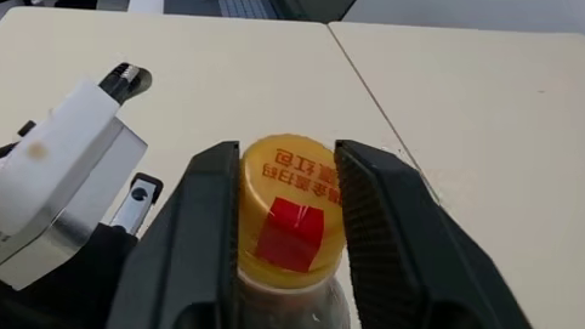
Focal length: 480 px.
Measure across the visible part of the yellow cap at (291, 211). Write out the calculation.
Physical span: about 3.1 cm
Edges: (290, 288), (293, 135)
Span in the image = sqrt((293 - 290)^2 + (288 - 135)^2) = 153 px
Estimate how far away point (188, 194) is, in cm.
7.2
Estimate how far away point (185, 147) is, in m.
0.352
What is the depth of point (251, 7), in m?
0.913
